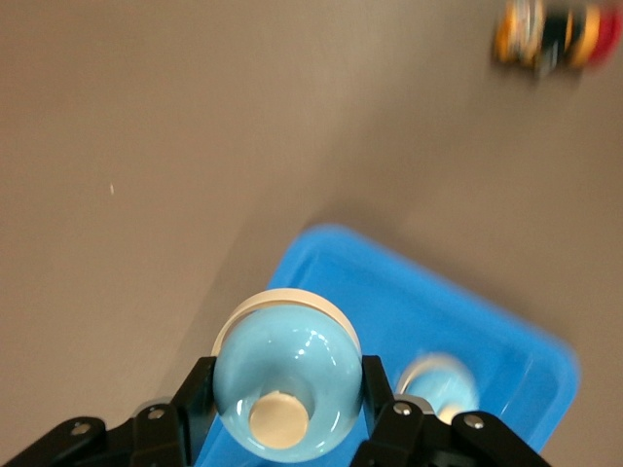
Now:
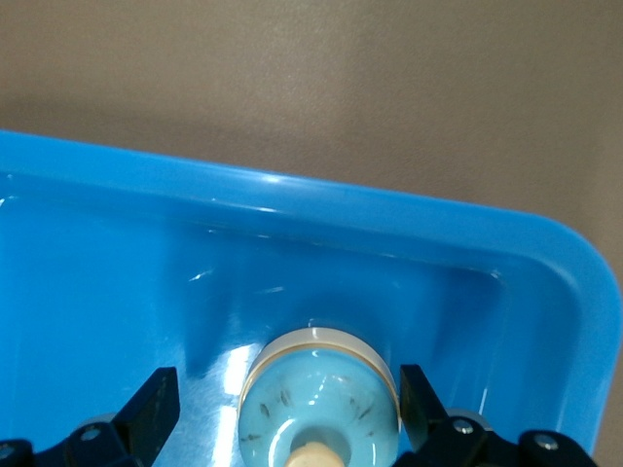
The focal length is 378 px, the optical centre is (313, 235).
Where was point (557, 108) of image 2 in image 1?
[576, 291]
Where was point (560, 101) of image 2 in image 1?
[578, 289]
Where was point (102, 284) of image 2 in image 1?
[351, 304]
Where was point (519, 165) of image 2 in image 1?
[552, 310]
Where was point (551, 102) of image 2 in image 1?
[574, 288]
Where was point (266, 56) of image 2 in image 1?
[465, 228]
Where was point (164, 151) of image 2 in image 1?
[403, 253]
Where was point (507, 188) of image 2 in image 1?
[544, 317]
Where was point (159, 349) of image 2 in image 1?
[365, 342]
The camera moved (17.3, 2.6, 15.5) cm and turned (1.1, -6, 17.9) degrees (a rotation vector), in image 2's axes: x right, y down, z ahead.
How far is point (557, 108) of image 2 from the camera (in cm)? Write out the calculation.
Match in image 1: (576, 291)
Lens distortion: small
Without the rotation = (576, 291) rotated by (-1.1, 6, -17.9) degrees = (646, 206)
Shift in y = 206 - 108 = 98 px
Pixels from centre = 206 - 235 = -29 px
Depth = (focal length * move down - pixels from centre * move ahead) / shift = (378 * 2.6 - (-29) * 15.5) / 98 = (982.8 - (-449.5)) / 98 = 1432.3 / 98 = 14.6 cm
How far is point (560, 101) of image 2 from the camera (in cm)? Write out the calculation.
Match in image 1: (578, 289)
Lens distortion: small
Without the rotation = (578, 289) rotated by (-1.1, 6, -17.9) degrees = (647, 203)
Shift in y = 203 - 101 = 102 px
Pixels from centre = 203 - 235 = -32 px
Depth = (focal length * move down - pixels from centre * move ahead) / shift = (378 * 2.6 - (-32) * 15.5) / 102 = (982.8 - (-496)) / 102 = 1478.8 / 102 = 14.5 cm
